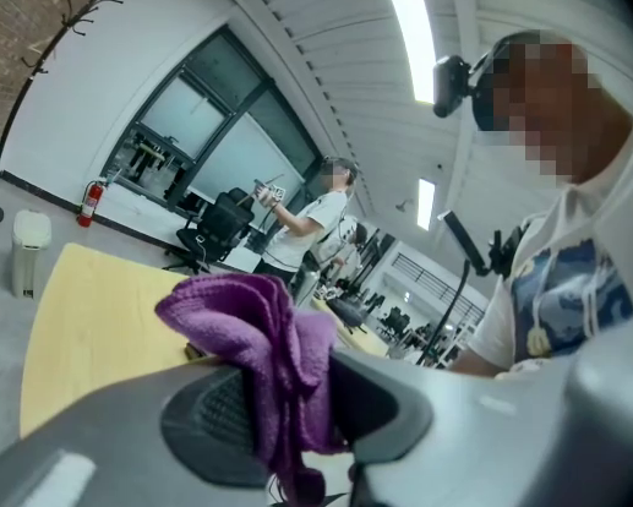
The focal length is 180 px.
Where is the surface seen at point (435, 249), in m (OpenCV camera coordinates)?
(2.578, -0.104, 3.758)

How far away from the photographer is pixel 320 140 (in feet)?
8.85

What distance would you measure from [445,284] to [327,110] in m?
5.03

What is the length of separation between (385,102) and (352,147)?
1191mm

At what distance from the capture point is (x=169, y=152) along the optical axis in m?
1.48

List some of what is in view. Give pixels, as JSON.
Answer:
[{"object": "unused cloth", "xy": [263, 332]}]

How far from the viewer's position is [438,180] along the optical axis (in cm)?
218.8

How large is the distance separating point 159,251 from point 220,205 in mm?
889

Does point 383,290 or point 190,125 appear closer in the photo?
point 190,125

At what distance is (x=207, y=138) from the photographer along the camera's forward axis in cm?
172.5

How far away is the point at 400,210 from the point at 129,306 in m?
3.18

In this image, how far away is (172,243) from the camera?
1767mm

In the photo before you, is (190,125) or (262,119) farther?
(262,119)

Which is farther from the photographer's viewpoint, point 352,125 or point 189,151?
point 352,125

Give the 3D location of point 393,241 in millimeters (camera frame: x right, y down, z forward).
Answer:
(2024, -309, 4764)

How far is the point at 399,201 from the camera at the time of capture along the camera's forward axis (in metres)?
3.33

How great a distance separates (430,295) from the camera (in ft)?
15.08

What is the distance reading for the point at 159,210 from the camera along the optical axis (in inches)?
64.75
